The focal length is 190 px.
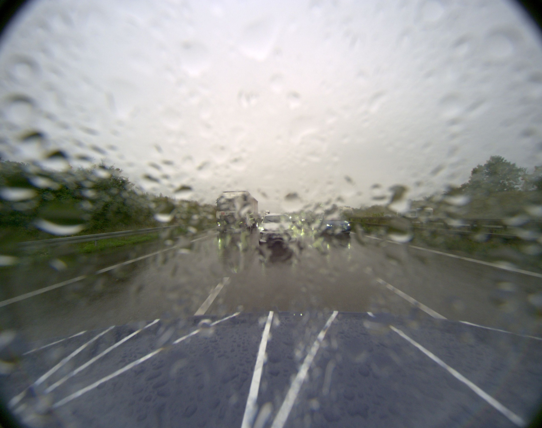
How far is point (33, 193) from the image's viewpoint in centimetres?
1024

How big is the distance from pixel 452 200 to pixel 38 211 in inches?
2340

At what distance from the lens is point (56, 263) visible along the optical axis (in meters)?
7.60

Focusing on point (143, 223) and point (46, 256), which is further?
point (143, 223)

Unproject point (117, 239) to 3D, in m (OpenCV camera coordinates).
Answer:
(-9.09, 1.38, 11.19)

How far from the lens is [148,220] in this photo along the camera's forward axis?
19.9m

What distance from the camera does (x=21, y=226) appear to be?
9.75 m

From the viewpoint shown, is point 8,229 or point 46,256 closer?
point 46,256

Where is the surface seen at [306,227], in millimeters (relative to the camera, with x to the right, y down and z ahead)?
(4886, 1623, 27111)

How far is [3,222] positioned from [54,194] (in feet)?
9.82

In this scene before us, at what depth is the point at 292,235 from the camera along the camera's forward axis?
9.40 metres

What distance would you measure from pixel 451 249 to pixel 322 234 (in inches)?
282

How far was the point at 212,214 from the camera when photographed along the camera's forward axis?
141 feet

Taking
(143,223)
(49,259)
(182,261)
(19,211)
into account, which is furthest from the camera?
(143,223)

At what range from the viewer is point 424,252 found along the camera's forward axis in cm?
759

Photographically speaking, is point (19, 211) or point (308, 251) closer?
point (308, 251)

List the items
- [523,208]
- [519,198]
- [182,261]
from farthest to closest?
[519,198]
[523,208]
[182,261]

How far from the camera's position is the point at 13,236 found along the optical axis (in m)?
8.95

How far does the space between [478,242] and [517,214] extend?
3156 cm

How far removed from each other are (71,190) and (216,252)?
12.0 meters

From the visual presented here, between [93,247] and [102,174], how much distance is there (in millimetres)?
8510

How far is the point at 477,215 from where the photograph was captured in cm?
2968

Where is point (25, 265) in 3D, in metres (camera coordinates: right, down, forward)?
(-8.70, 1.75, 6.72)
